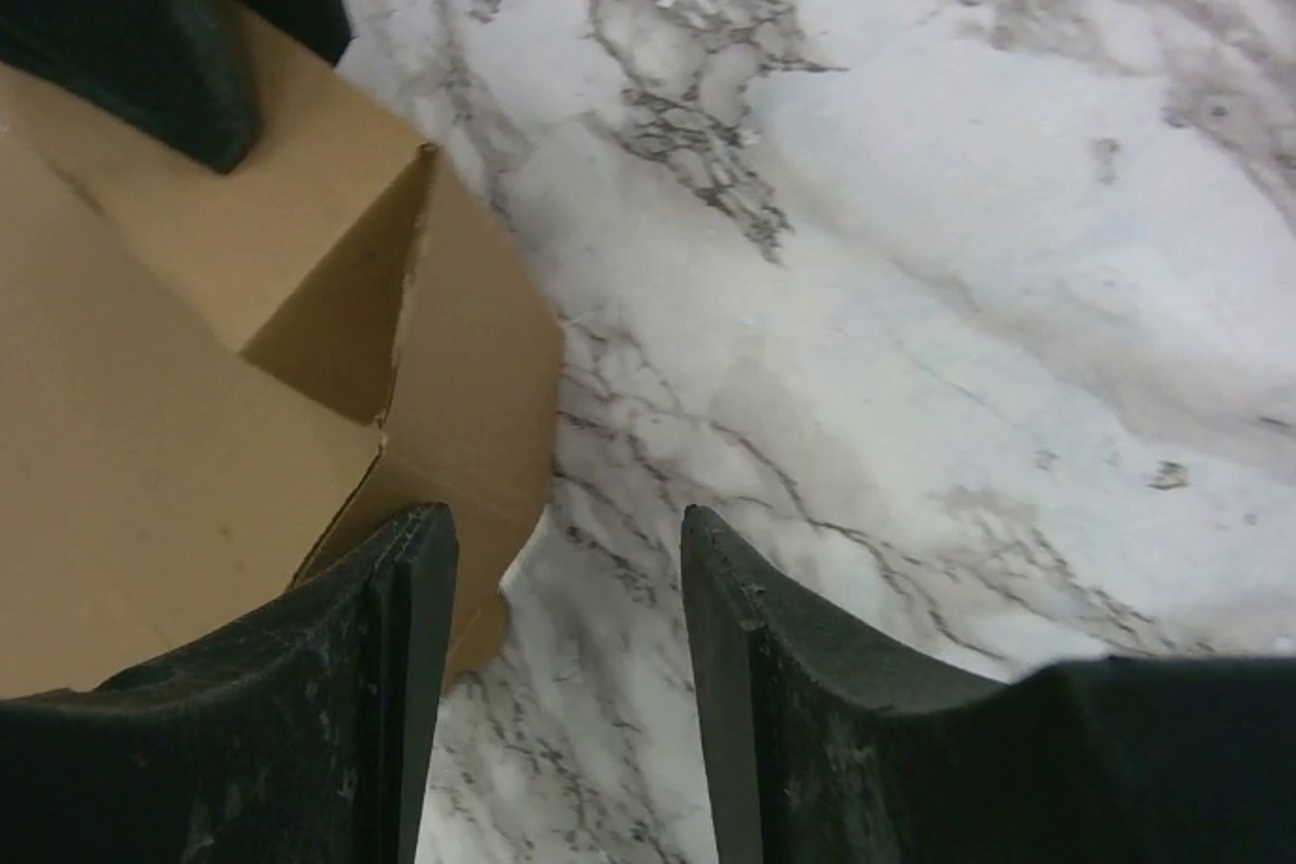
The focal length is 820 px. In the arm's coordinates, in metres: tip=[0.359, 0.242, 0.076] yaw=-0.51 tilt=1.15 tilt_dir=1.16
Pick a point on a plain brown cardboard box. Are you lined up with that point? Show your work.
Plain brown cardboard box: at (171, 413)
Spot straight below the gripper: (628, 554)
Error right in the picture ≈ -0.142 m
Error up in the picture ≈ 0.047 m
Picture right, in the arm's axes = (cos(yaw), sin(yaw)) = (cos(-0.51), sin(-0.51)) = (0.873, -0.488)
Picture up, in the arm's axes = (-sin(yaw), cos(yaw)) = (0.488, 0.873)
Move = error right · picture right + error up · picture up = -0.142 · (0.873, -0.488) + 0.047 · (0.488, 0.873) = (-0.101, 0.110) m
Goal = tip + move = (0.359, 0.242) + (-0.101, 0.110) = (0.258, 0.352) m
Length of the move = √((-0.101)² + 0.110²) = 0.149 m
Lined up (within 0.02 m)? 0.149 ≥ 0.02, so no
